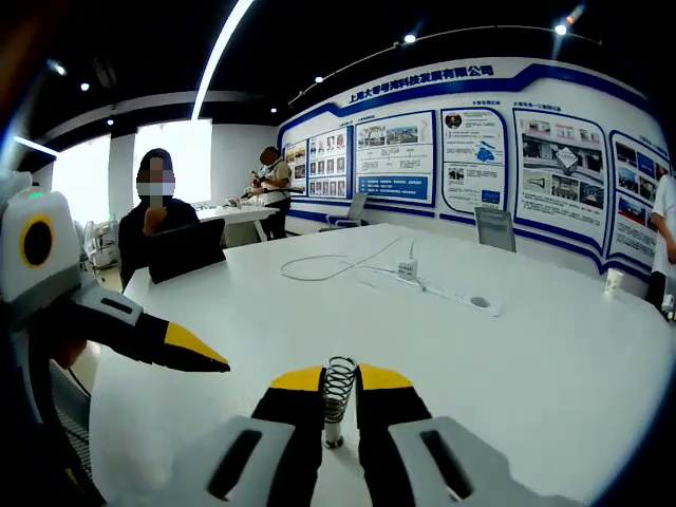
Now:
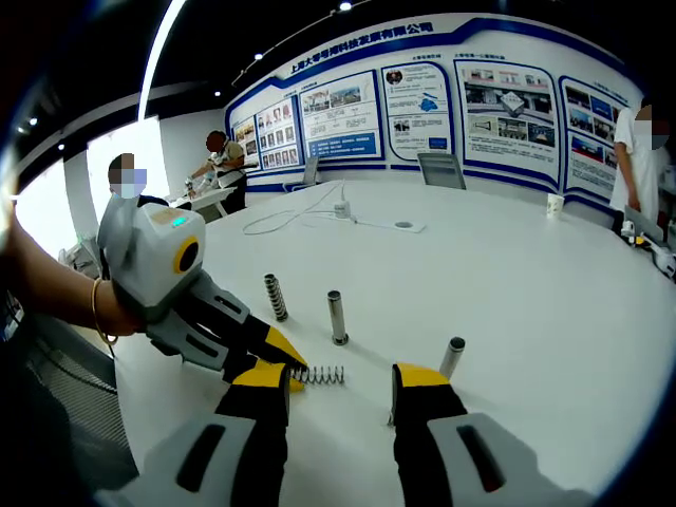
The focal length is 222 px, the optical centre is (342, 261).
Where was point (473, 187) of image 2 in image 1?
[523, 249]
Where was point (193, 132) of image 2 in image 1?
[244, 144]
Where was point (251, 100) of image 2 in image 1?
[306, 124]
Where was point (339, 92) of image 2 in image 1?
[396, 129]
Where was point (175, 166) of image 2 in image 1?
[221, 173]
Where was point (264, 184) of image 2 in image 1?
[307, 211]
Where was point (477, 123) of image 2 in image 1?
[532, 179]
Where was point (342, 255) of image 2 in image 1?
[416, 342]
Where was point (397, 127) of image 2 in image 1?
[452, 174]
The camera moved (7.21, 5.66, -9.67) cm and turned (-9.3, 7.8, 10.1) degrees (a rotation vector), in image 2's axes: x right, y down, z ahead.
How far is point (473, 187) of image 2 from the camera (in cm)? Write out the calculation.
In image 1: (523, 249)
Lens distortion: too large to triangulate
Estimated depth ~ 173.8 cm
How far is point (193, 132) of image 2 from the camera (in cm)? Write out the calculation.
In image 1: (244, 144)
Lens distortion: too large to triangulate
Estimated depth ~ 323.3 cm
